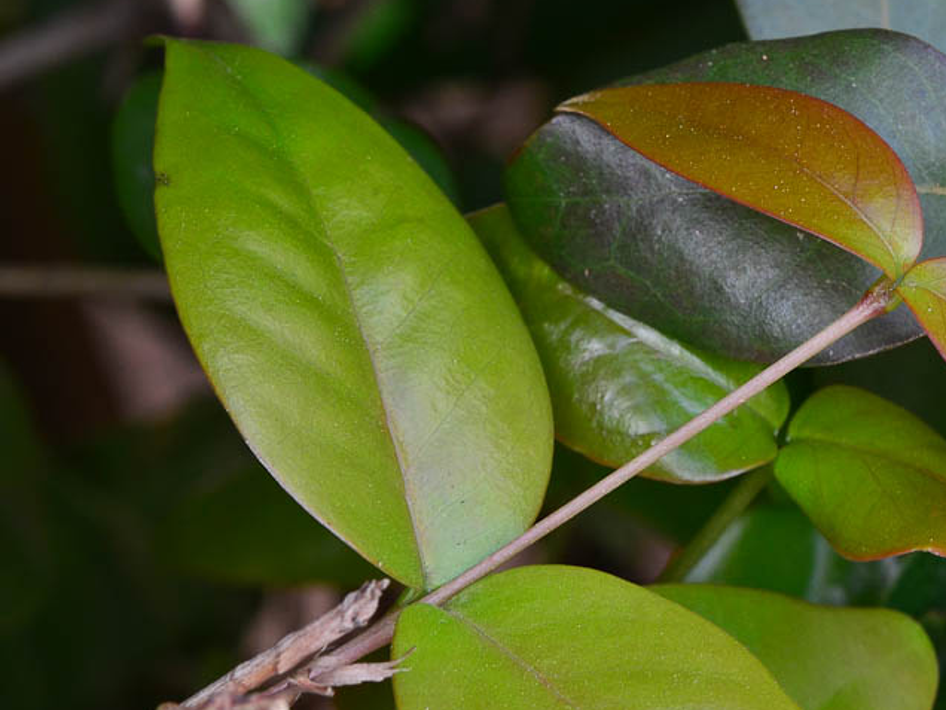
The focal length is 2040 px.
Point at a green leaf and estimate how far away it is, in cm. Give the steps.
Position in the image: (347, 314)
Opposite edges: (177, 42), (485, 551)
Apparent size = √((485 - 177)² + (551 - 42)²) = 595 px
Actual size ≈ 4.4 cm
Distance from the camera = focal length · actual size / apparent size = 2040 · 4.4 / 595 = 15.1 cm
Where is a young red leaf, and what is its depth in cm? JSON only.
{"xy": [937, 511], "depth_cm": 15.0}
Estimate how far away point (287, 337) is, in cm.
14.9
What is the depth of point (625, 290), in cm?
16.4
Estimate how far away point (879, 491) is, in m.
0.156
